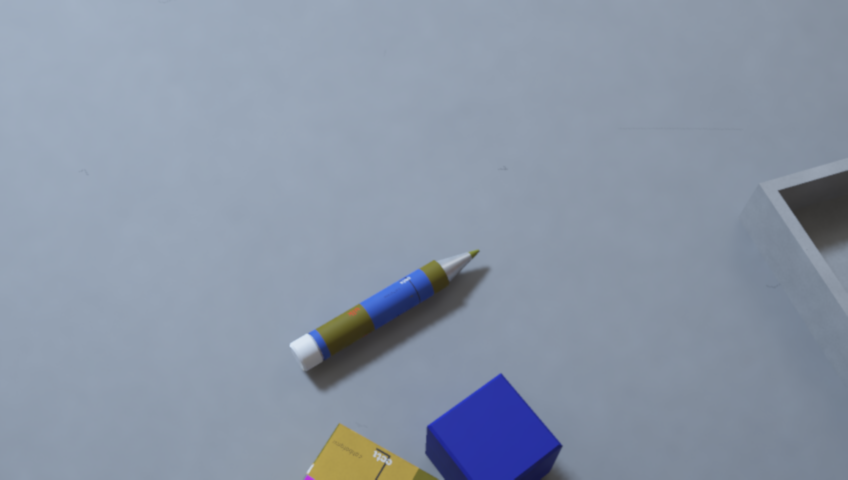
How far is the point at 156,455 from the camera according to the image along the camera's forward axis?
375 mm

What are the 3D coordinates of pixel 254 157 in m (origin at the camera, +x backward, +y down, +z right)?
(-0.463, -0.046, -0.094)

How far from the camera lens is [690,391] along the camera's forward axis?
0.40 metres

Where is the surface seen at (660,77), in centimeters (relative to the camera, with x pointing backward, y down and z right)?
(-49.9, -9.7, 14.1)

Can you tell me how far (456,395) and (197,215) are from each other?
0.548 feet

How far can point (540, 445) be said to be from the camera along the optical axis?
34.0cm

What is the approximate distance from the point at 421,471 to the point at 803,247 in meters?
0.21

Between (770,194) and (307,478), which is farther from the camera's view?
(770,194)

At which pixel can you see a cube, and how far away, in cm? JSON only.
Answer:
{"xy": [491, 437], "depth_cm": 34.1}

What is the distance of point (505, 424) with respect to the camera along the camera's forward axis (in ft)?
1.13

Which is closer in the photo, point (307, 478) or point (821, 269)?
point (307, 478)

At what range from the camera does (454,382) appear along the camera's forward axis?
39.5 cm

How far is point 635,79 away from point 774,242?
0.13 m

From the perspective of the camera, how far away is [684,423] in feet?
1.27

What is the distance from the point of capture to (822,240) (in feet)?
1.44

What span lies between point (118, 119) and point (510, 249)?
23.3 cm

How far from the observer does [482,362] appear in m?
0.40

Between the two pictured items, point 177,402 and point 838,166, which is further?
point 838,166
